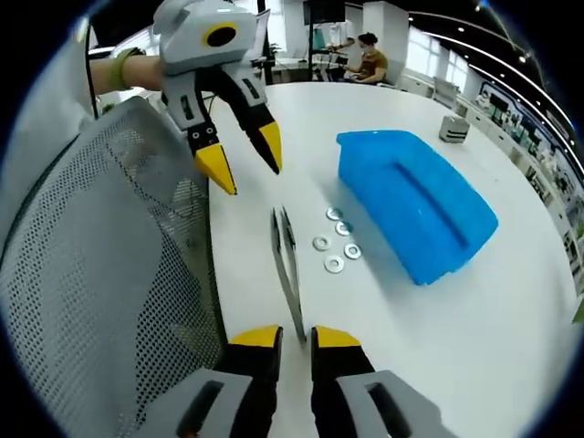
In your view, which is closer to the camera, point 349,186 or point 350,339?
point 350,339

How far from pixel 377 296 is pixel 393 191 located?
0.268ft

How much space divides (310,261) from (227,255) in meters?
0.070

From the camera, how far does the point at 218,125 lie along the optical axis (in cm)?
32.8

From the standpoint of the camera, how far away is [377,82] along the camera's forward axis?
4.481ft

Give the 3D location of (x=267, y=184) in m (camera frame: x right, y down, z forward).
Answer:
(-0.029, -0.053, 0.208)

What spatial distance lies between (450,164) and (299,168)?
183 mm

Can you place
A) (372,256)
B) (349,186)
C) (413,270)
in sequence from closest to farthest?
1. (413,270)
2. (372,256)
3. (349,186)

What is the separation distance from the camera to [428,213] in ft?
0.584

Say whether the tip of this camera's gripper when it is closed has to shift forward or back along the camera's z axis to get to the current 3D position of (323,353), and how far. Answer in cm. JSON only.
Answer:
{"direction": "back", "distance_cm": 5.1}

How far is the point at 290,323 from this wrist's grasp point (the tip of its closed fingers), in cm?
0.7

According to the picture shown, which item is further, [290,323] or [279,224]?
[279,224]

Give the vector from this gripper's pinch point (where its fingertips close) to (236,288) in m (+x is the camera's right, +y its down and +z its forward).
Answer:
(-0.049, -0.018, 0.015)

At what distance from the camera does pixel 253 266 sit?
0.498ft

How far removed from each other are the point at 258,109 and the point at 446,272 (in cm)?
19.3

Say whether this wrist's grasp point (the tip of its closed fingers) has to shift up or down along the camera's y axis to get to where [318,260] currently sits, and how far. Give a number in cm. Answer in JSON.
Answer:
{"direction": "up", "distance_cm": 3.9}

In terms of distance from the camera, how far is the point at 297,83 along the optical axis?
56.1 centimetres

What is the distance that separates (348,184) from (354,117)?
0.795ft

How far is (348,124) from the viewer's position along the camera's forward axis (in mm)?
309

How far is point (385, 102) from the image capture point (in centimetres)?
44.2

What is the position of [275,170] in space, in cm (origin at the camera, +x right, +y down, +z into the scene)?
(-1.8, -5.8, 17.1)

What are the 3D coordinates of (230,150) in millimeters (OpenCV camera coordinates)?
(-96, -124, 259)

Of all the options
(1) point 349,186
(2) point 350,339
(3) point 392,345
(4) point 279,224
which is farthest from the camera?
(1) point 349,186

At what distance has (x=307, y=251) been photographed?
0.159m

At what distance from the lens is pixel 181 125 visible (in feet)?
0.372

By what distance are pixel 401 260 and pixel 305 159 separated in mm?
168
